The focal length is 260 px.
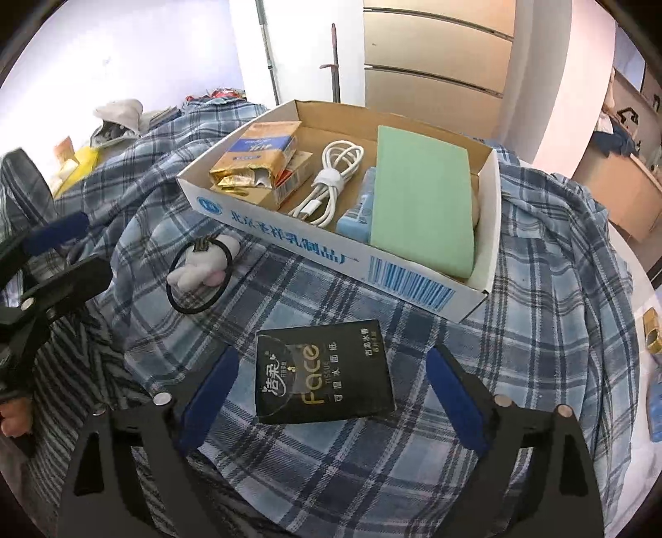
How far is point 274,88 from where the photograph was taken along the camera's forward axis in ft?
4.201

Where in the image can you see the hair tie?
(201, 271)

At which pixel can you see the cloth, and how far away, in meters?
(517, 352), 0.127 meters

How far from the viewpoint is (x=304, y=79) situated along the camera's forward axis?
119.7 centimetres

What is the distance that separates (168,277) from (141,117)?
435mm

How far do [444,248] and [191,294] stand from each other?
16.9 centimetres

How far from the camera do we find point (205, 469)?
87 millimetres

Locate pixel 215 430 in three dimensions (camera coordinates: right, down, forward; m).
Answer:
(-0.063, 0.085, 0.111)

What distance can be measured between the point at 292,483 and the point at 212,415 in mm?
62

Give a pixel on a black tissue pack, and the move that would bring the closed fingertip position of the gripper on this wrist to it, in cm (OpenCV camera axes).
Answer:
[323, 375], offset (-0.4, 0.7, -2.2)

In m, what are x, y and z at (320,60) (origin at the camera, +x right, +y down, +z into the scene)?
(-0.052, -1.234, 1.066)

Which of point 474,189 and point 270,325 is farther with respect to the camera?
point 474,189

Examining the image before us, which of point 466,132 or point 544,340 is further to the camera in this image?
point 466,132

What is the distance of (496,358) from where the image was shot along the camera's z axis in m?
0.126

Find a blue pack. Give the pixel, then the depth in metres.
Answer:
(356, 215), 0.157 metres

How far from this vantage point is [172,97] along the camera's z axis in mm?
1827

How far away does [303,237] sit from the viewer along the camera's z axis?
5.92 inches

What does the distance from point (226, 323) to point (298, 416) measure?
7.8 cm

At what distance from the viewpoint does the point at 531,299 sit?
0.147 m

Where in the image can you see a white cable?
(331, 182)

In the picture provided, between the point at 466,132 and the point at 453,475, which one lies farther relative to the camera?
the point at 466,132

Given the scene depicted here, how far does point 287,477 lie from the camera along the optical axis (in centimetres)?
9.7

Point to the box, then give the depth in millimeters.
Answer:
[331,248], 144 millimeters
